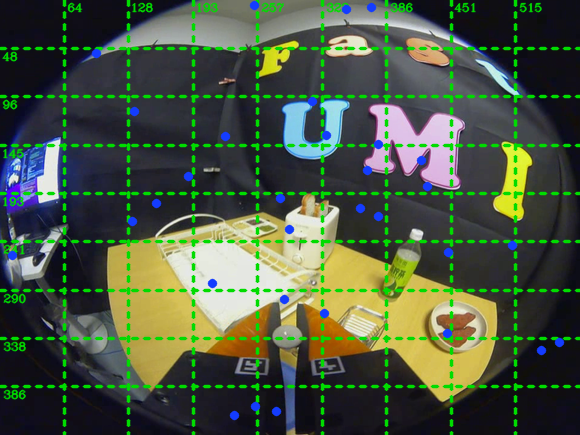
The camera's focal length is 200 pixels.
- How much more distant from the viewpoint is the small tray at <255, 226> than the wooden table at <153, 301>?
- 16.6in
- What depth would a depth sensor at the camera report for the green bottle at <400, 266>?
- 14.6in
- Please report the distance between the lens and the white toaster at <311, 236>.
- 19.2in
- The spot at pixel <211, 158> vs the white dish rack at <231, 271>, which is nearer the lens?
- the white dish rack at <231, 271>
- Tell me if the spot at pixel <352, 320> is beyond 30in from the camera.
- no
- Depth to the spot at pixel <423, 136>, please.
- 19.1in
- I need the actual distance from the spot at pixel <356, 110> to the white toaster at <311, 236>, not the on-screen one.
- 21.8in
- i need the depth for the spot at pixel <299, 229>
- 19.3in
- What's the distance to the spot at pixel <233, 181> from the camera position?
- 42.3in
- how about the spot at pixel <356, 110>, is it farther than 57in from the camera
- no
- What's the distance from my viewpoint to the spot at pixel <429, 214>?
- 21.2in
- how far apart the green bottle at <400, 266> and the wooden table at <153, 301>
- 21.9in
